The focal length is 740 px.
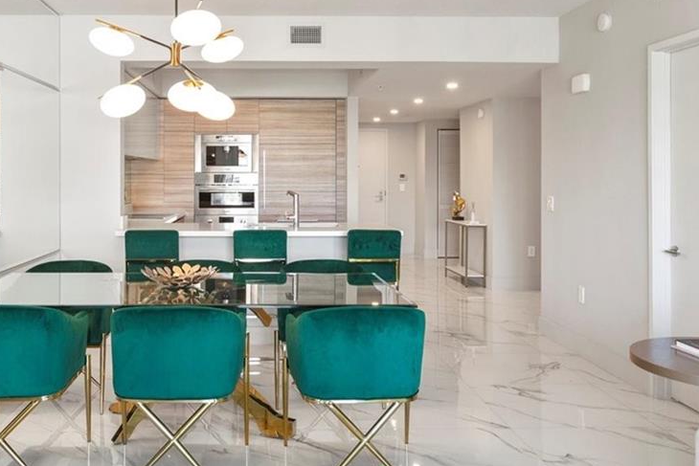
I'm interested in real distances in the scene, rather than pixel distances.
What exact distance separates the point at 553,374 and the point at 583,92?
2.15m

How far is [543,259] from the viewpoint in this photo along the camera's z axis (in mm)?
6625

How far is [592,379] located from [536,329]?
1.65 metres

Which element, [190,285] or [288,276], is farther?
[288,276]

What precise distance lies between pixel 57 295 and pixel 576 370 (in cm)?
371

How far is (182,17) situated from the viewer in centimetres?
343

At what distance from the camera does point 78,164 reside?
594 centimetres

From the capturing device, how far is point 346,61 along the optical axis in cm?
617

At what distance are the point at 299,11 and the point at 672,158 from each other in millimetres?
2915

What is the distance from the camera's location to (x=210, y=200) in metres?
8.73

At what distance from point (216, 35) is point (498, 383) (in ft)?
9.97

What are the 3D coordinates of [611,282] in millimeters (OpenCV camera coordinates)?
(1842, 342, 5445)

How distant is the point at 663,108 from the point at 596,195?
0.99 metres

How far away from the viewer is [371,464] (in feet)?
12.0

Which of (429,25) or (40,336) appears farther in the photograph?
(429,25)

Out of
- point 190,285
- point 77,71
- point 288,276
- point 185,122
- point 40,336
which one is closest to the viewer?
point 40,336

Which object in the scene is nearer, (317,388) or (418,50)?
(317,388)

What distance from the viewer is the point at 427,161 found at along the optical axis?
40.4 ft

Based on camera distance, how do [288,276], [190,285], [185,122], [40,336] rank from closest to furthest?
[40,336], [190,285], [288,276], [185,122]

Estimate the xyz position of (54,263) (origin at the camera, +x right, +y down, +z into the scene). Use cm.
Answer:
(-202, 21, 488)

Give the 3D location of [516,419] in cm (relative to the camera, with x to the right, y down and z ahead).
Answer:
(94, 107, 440)

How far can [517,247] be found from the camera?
374 inches

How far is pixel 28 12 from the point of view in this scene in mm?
5004
